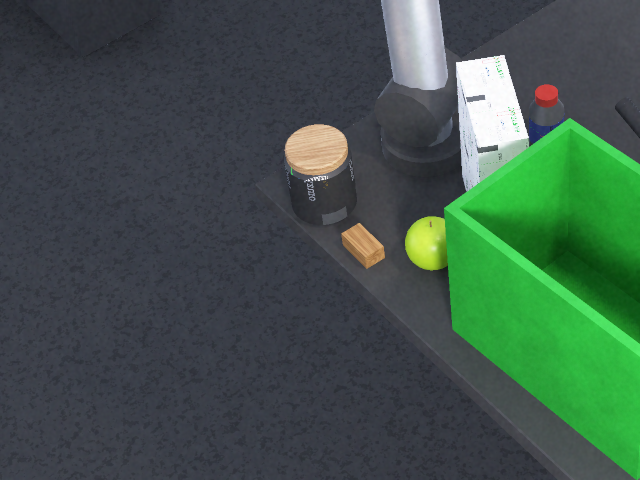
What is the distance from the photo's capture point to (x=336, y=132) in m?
1.969

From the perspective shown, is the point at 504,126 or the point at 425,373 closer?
the point at 504,126

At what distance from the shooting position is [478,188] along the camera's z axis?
5.667 feet

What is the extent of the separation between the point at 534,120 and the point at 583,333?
471 millimetres

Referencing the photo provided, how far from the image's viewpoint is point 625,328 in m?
1.845

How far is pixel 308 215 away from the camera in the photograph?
1999 mm

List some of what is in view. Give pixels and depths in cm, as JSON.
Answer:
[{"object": "block", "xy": [363, 245], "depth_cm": 195.3}, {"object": "bottle", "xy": [544, 113], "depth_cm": 200.0}]

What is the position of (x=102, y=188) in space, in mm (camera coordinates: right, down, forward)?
(-431, -102, 3031)

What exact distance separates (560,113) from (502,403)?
0.426 m

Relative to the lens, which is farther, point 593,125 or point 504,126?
point 593,125

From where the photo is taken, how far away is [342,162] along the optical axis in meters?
1.948

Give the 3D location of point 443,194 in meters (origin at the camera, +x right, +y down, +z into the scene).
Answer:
(0.163, -0.060, 2.027)

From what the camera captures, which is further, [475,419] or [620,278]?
[475,419]

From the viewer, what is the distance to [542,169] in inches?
70.27

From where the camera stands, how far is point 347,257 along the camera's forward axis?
197.2cm

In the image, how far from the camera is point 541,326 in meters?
1.684

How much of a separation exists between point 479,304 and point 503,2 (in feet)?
5.302

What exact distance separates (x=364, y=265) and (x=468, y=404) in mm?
711
